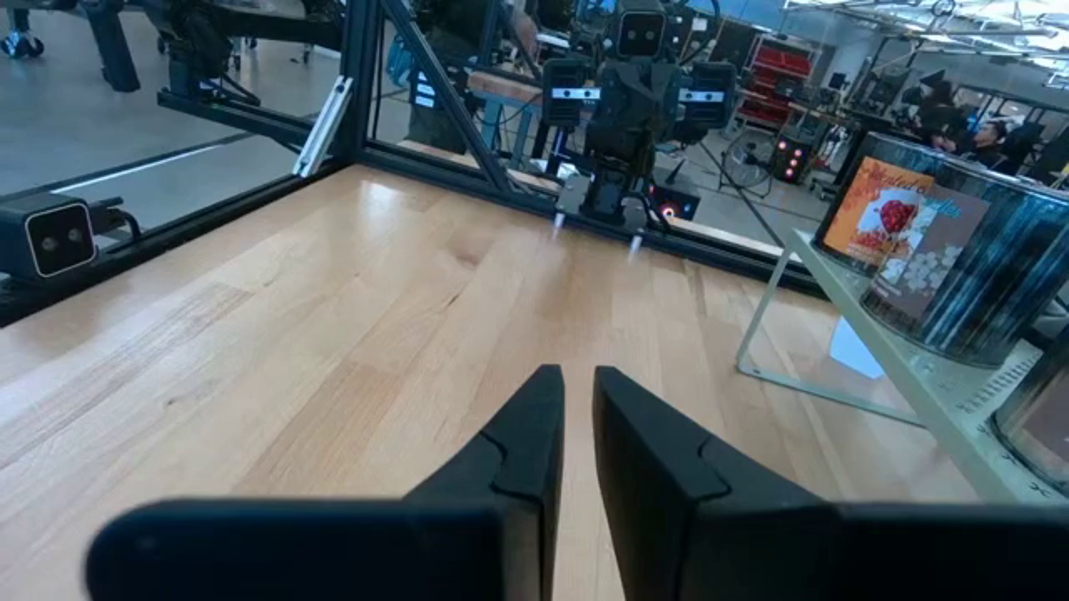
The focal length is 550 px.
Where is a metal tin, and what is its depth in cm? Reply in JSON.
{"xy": [974, 269], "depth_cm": 27.0}
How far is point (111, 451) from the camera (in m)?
0.27
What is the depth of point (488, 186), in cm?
74.7
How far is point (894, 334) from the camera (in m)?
0.30
